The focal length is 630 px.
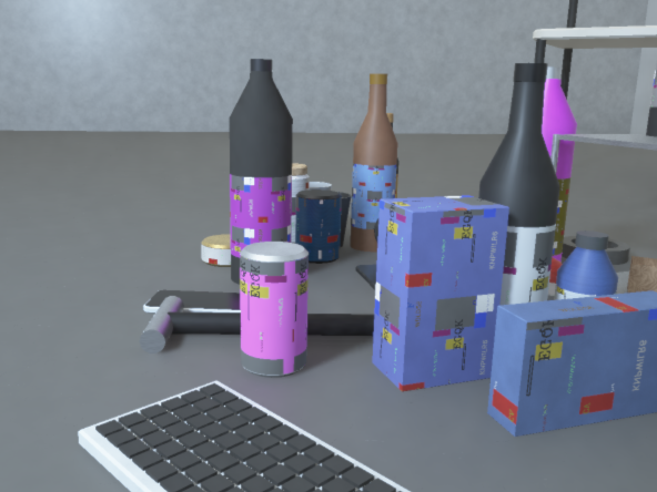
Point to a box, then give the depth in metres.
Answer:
(585, 360), 0.522 metres

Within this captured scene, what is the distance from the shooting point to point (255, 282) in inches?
23.03

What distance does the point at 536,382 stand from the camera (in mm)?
510

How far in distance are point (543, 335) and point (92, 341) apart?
1.523 feet

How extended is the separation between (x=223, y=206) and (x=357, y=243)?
0.485 m

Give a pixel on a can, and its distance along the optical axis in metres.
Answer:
[273,308], 0.588 metres

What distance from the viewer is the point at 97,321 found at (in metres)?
0.738

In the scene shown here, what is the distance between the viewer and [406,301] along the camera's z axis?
22.34 inches

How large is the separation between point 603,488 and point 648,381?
0.455 ft

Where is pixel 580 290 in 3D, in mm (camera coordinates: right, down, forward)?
(249, 44, 625)

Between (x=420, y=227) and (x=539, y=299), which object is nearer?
(x=420, y=227)

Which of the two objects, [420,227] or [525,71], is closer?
[420,227]

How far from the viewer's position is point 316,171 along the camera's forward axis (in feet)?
7.091

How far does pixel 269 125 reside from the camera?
833 millimetres

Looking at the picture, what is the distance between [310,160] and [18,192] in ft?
3.845

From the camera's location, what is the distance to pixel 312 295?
0.856 metres

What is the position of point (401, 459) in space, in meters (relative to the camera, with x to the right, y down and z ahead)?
(0.055, 0.163, 0.481)

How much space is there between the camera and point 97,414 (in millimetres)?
530
